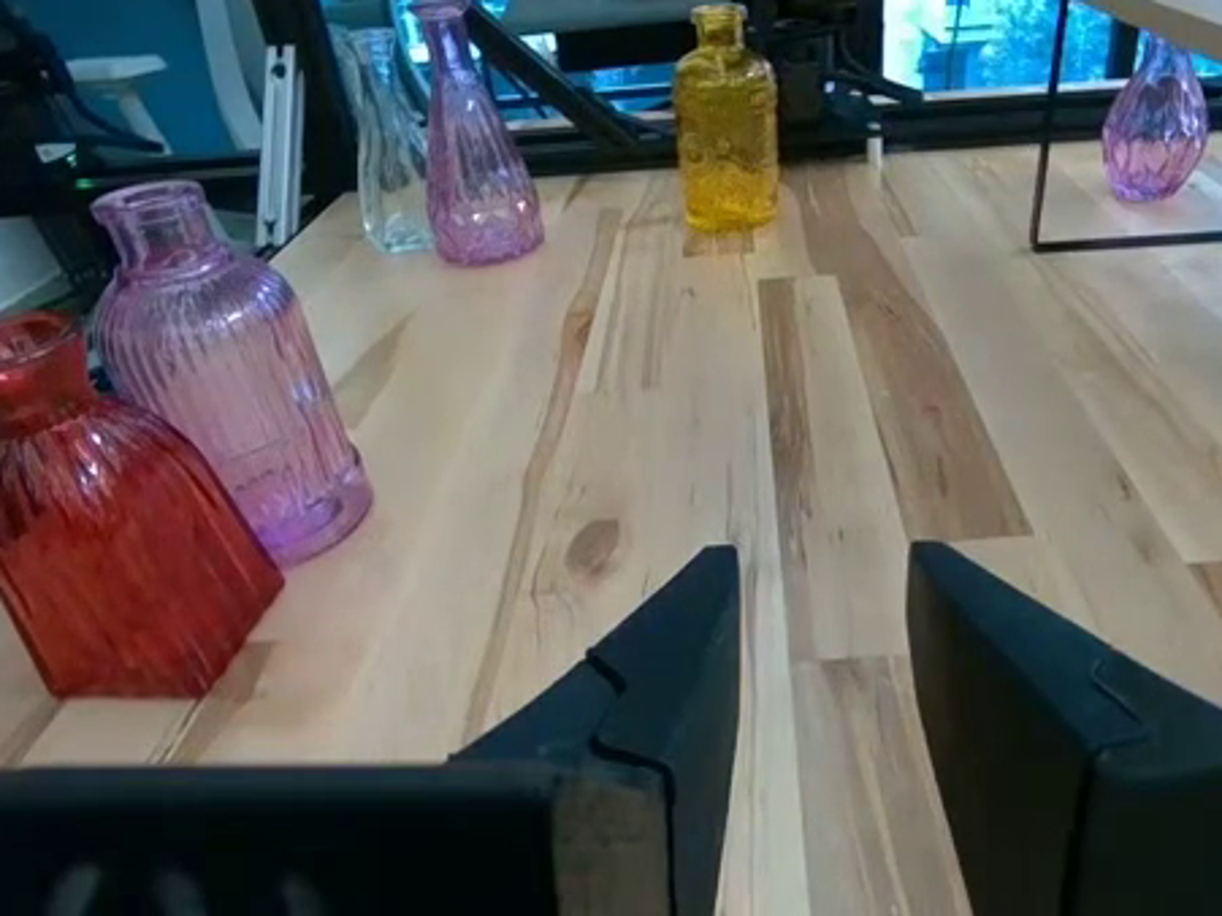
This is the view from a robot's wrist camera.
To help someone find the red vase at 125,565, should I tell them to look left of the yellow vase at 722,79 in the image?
yes
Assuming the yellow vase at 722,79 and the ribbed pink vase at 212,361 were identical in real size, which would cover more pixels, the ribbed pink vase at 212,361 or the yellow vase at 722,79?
the ribbed pink vase
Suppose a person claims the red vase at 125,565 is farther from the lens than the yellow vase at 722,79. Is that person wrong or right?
wrong
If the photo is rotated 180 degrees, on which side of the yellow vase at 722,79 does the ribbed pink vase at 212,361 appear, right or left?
right
